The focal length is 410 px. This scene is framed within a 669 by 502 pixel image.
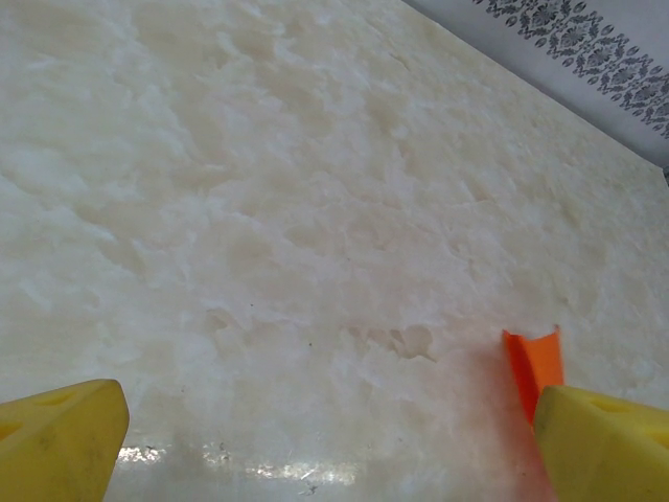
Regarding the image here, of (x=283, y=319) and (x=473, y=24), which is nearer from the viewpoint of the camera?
(x=283, y=319)

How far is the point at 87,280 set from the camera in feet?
0.71

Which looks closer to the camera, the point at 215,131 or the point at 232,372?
the point at 232,372

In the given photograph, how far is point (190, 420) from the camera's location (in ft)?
0.71

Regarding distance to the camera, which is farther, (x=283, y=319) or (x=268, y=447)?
(x=283, y=319)

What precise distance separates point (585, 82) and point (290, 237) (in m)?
0.58

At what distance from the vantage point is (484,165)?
17.72 inches

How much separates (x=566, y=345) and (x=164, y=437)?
372mm

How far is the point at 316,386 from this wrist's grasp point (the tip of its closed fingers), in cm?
17.1

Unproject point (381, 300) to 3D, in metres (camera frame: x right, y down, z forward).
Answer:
(0.040, 0.035, 0.309)

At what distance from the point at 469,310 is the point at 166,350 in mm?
246

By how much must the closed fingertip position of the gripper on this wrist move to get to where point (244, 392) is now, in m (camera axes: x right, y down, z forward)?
(-0.049, 0.045, 0.142)

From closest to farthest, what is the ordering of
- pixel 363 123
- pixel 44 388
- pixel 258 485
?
1. pixel 44 388
2. pixel 258 485
3. pixel 363 123

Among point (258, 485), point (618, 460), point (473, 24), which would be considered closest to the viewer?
point (618, 460)

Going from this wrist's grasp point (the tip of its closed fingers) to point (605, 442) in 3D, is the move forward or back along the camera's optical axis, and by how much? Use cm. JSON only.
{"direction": "back", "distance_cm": 2.2}

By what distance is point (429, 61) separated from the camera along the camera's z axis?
477 millimetres

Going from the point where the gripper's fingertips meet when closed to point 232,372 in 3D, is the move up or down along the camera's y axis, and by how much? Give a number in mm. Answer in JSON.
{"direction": "down", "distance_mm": 34}

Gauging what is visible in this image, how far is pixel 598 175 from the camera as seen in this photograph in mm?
595

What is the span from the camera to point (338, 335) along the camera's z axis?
0.28m

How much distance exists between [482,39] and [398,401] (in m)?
0.51

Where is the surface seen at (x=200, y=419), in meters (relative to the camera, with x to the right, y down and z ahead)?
(-0.068, 0.088, 0.219)

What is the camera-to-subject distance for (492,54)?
1.881 feet

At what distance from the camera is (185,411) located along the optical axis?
0.712 ft

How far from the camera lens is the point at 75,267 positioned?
0.712 feet

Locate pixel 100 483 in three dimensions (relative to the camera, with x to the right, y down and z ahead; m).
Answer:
(-0.048, 0.048, 0.086)

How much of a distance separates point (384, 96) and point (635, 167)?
1.744 feet
